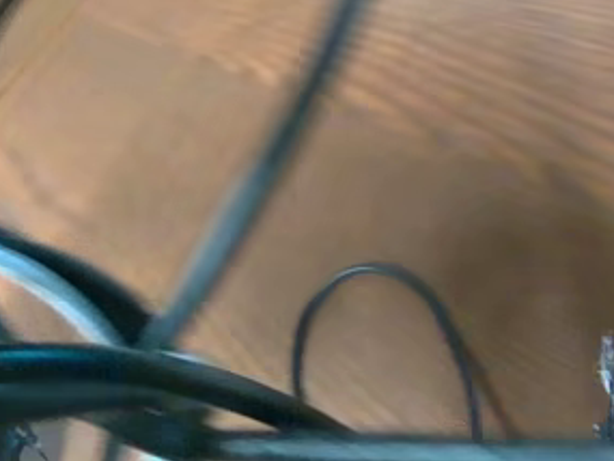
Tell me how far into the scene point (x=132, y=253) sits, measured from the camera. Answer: 54.4cm
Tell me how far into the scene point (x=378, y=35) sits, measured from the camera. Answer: 50.8cm
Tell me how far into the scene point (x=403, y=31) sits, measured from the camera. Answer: 49.4cm
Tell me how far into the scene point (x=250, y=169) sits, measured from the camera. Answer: 51.3cm
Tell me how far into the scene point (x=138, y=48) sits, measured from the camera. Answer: 73.8cm
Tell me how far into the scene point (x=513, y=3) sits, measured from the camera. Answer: 44.4cm
